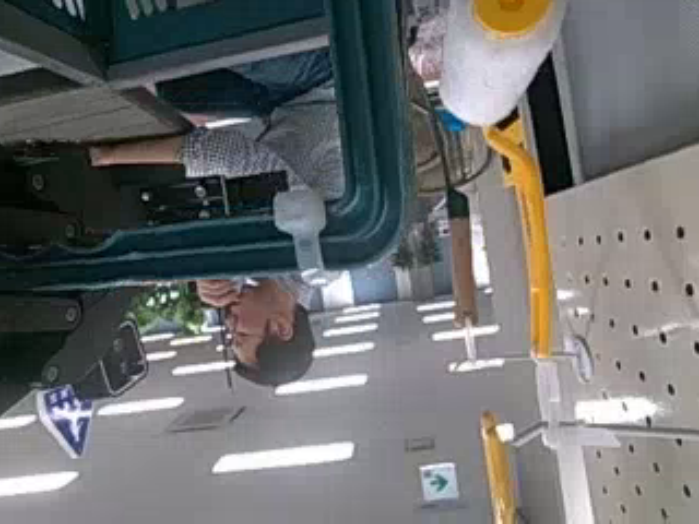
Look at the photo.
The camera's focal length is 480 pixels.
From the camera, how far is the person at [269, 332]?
roughly 1.11 m
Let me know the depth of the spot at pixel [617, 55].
roughly 0.32 m
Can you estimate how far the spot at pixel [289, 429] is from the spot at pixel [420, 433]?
roughly 1.07 m
